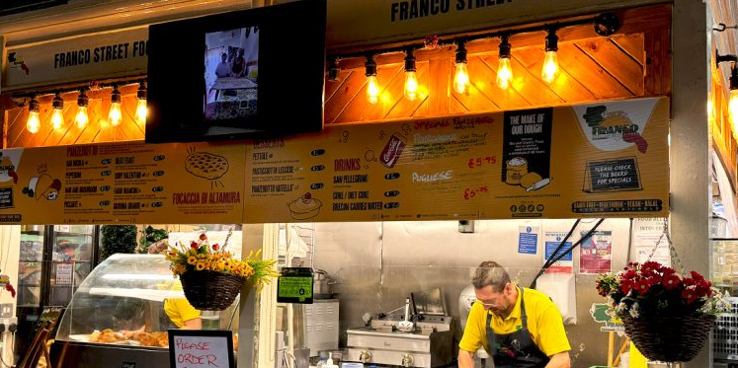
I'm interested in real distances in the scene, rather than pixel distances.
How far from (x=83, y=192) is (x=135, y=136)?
59 cm

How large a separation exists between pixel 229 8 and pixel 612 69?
2.44m

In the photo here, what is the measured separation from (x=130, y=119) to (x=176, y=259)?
1568 millimetres

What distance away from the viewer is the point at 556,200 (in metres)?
3.65

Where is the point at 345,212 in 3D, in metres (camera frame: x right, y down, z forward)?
(-0.13, 0.16, 4.28)

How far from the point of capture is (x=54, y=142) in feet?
19.4

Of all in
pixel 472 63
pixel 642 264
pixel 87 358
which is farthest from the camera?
pixel 87 358

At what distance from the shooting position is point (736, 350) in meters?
3.46

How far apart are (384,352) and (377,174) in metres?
2.53

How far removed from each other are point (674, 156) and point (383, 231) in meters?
3.48

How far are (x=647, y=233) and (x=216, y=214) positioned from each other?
280 centimetres

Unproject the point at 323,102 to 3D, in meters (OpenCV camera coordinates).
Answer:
(-0.25, -0.46, 4.37)

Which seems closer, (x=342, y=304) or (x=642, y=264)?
(x=642, y=264)

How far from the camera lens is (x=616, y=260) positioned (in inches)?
223

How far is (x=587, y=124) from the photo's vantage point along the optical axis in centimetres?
362

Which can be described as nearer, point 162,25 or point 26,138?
point 162,25

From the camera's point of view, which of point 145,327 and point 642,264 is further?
point 145,327

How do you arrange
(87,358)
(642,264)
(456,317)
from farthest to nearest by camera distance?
1. (456,317)
2. (87,358)
3. (642,264)

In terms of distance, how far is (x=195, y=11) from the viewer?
5094 mm

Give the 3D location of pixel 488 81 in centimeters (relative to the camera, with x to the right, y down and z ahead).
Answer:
(66, -57, 426)

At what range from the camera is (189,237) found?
655cm

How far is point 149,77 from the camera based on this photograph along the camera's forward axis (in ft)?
16.1

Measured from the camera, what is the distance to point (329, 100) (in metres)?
4.65
